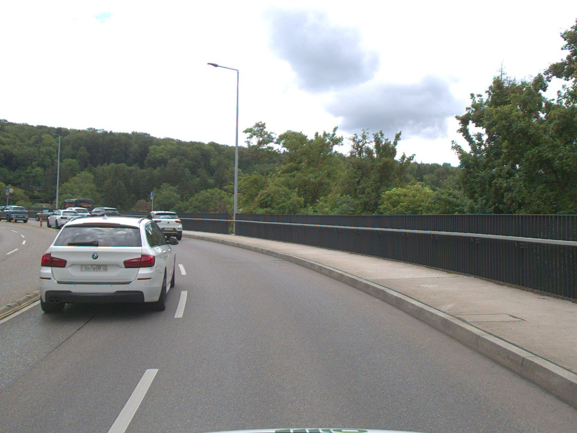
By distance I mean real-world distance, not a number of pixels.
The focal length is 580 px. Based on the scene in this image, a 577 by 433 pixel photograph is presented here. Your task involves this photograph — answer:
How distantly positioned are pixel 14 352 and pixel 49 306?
941mm

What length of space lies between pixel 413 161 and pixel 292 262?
11.5m

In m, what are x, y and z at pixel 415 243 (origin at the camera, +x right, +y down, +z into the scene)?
(3.50, 0.72, 16.04)

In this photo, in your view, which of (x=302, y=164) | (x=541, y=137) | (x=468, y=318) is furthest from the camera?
(x=302, y=164)

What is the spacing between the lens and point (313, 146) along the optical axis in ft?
128

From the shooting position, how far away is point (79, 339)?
735 cm

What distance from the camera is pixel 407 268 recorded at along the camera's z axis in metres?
14.6

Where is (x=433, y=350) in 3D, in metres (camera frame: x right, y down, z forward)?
(1.63, 1.43, 6.57)

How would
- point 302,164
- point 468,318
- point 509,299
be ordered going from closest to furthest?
point 468,318 → point 509,299 → point 302,164

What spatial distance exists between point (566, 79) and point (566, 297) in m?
5.45

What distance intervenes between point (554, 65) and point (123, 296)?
10.7 m

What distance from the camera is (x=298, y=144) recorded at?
40567 millimetres

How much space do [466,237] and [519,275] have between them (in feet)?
7.68

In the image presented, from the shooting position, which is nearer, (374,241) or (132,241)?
(132,241)

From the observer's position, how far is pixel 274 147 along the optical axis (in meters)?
49.7

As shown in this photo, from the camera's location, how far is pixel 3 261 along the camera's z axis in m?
19.1

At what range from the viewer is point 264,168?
47.8 meters

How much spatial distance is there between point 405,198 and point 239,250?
284 inches

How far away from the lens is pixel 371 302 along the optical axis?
33.4 feet

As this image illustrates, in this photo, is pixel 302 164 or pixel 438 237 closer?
pixel 438 237

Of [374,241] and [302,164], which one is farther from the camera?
[302,164]

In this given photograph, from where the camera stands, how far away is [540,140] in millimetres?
14635

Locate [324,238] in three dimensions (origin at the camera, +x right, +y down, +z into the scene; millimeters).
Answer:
(1477, 888, 24291)
